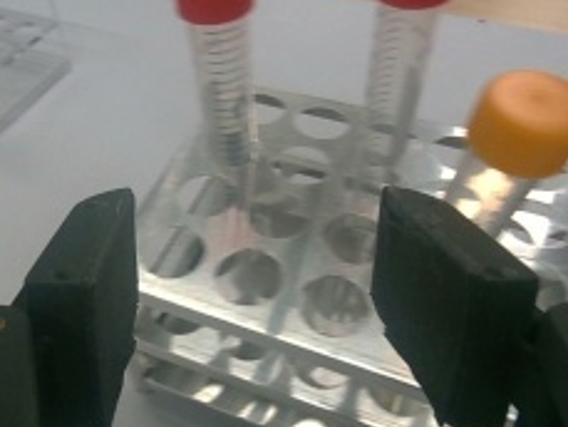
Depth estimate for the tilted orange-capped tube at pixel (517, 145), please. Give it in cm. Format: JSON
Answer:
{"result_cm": 10.8}
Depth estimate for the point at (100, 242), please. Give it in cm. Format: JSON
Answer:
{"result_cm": 8.2}
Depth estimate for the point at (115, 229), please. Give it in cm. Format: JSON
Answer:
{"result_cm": 8.7}
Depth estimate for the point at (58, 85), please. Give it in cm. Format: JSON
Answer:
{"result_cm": 32.8}
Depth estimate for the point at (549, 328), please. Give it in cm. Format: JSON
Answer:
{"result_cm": 7.5}
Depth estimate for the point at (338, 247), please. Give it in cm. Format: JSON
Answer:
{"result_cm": 15.3}
